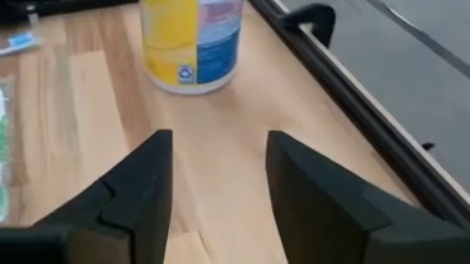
Looking at the image, how far left or right of the fingertips is the toothbrush located at (0, 202), in millimeters? Return JSON. Count right as positive.
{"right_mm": -162}
Would moving the gripper 100 millimeters in its pointing direction leave it still before the toothbrush located at (0, 202)? Return JSON.
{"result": true}
Give the vertical distance between the gripper's pointing direction and the toothbrush located at (0, 202) in the hand-mounted camera view. Answer in millimeters. Return JSON. Count down as positive.
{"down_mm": 159}
